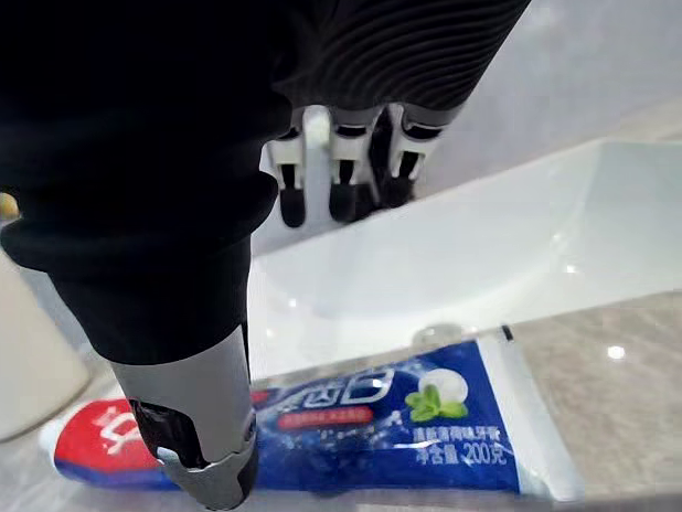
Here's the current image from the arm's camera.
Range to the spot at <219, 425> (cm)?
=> 7.0 centimeters
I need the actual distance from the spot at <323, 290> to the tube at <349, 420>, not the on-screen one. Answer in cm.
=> 34.9 centimeters
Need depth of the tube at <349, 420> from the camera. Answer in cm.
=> 11.5 centimeters
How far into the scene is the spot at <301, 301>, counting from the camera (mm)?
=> 471 millimeters
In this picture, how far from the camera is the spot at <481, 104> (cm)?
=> 46.5 centimeters
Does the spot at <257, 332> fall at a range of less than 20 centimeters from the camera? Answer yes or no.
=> no
